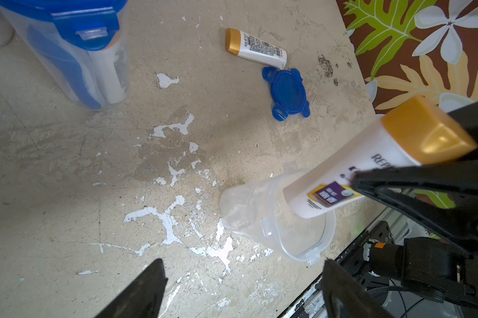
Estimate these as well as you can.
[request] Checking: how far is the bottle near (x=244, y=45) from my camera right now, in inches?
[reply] 12.6 inches.
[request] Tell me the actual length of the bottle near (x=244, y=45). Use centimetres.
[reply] 12.0 centimetres.
